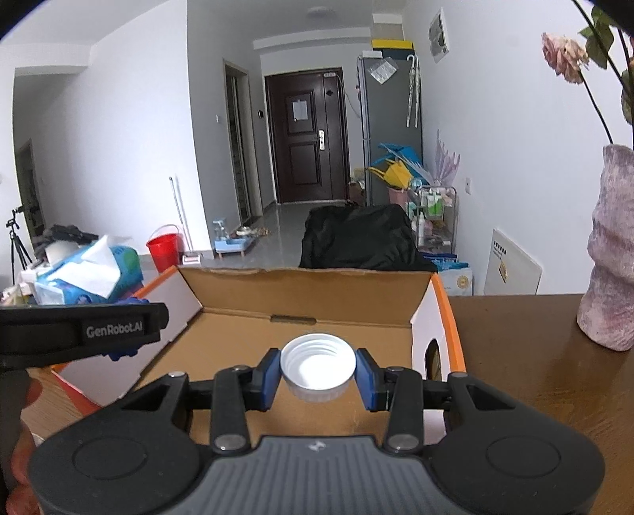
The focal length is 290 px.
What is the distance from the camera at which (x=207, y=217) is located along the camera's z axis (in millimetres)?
2511

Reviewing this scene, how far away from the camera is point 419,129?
7.542ft

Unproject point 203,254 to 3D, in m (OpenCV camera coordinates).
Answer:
(-1.081, -0.293, 2.619)

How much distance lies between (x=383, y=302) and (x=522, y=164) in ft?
3.13

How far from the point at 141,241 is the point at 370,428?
10.033 ft

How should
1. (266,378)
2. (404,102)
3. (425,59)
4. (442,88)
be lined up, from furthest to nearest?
(404,102), (425,59), (442,88), (266,378)

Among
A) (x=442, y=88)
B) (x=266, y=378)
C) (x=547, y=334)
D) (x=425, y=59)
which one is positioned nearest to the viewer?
(x=266, y=378)

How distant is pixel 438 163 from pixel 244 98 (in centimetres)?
270.9

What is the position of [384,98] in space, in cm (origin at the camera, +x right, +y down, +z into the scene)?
(58.5, -167.7, 220.6)

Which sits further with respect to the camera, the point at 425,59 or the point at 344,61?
the point at 344,61

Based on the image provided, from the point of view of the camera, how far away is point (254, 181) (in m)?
3.57

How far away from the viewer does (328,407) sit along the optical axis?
23.5 cm

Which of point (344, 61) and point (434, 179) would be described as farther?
point (344, 61)

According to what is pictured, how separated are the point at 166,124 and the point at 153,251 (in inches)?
45.44

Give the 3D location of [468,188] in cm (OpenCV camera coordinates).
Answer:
(82.1, -53.7, 141.1)

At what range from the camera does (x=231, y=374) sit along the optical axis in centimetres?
9.0

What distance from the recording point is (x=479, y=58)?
90.6 cm

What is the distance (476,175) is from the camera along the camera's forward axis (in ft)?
4.16

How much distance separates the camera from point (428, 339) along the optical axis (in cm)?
24.9

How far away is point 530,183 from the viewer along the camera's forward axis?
78.3 centimetres

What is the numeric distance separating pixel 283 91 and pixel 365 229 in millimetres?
3602

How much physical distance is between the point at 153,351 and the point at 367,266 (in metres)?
1.12
